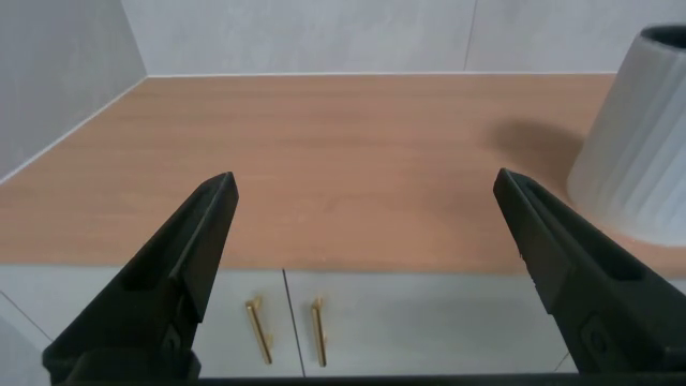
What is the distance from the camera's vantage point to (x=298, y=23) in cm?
77.6

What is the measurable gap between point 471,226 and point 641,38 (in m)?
0.254

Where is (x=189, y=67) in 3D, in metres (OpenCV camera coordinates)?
(-0.371, -0.319, 0.843)

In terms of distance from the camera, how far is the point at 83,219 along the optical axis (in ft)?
1.430

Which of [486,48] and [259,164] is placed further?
[486,48]

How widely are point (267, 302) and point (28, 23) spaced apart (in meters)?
0.601

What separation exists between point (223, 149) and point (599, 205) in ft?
1.741

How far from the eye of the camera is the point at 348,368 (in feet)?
1.861

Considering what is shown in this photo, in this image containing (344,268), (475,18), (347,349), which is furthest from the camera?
(475,18)

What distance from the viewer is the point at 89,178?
0.506 metres

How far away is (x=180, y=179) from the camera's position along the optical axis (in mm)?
499

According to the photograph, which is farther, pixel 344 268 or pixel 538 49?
pixel 538 49

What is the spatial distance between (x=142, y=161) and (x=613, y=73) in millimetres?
1039

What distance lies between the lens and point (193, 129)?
2.049 ft

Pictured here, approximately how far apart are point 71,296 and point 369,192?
1.335 ft

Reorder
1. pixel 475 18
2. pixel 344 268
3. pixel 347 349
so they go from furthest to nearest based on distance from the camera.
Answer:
pixel 475 18 → pixel 347 349 → pixel 344 268

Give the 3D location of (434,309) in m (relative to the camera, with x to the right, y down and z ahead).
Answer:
(0.118, 0.141, 0.438)

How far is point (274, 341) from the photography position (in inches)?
20.14

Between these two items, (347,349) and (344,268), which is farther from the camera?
(347,349)

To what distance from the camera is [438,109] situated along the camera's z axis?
0.679m

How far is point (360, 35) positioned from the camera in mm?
789

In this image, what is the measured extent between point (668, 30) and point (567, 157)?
20.7cm

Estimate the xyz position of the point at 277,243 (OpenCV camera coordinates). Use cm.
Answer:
(-7.2, 5.2, 39.3)
